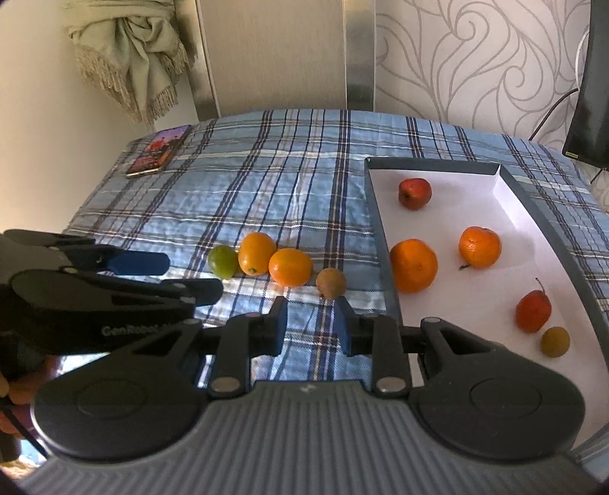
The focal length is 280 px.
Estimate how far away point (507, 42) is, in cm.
36.6
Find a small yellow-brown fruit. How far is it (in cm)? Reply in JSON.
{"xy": [330, 282], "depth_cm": 20.8}
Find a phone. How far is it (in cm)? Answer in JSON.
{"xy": [166, 143], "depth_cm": 45.2}
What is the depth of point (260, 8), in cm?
40.2
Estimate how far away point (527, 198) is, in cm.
22.9
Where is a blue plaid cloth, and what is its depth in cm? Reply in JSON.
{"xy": [284, 174], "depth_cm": 35.0}
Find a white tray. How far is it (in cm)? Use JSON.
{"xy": [474, 299], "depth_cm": 19.6}
